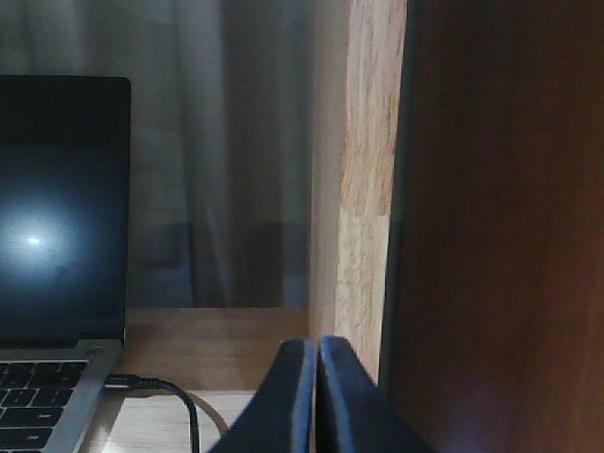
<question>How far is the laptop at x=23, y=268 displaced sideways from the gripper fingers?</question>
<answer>23.2 cm left</answer>
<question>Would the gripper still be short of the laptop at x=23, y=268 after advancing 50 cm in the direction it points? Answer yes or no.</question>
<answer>No</answer>
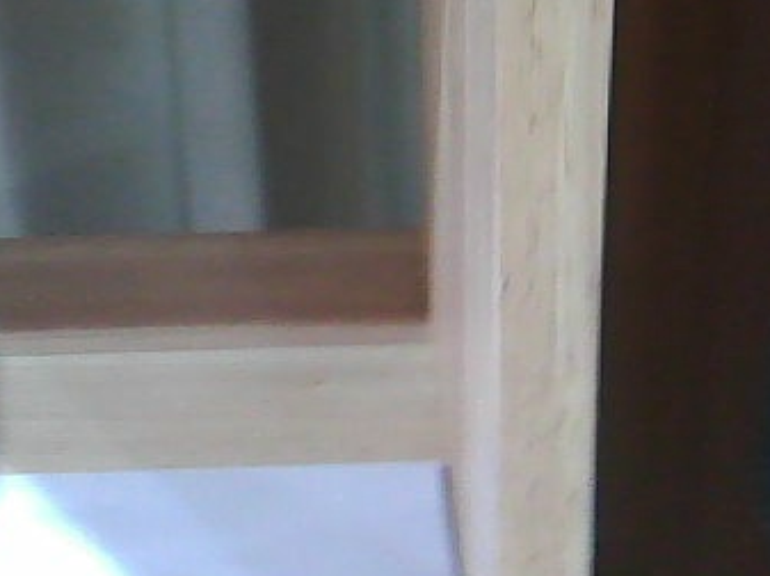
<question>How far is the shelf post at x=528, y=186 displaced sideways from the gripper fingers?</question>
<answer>2.1 cm right</answer>
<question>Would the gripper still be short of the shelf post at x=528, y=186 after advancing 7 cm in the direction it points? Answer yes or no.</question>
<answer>No</answer>
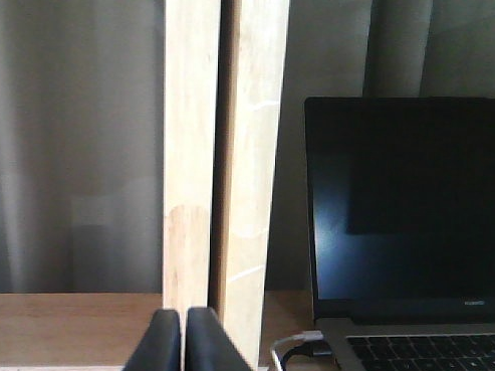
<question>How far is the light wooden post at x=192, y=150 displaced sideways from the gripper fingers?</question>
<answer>0.6 cm right</answer>
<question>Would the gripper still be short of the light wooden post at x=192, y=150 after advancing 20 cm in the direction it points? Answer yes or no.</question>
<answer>No</answer>
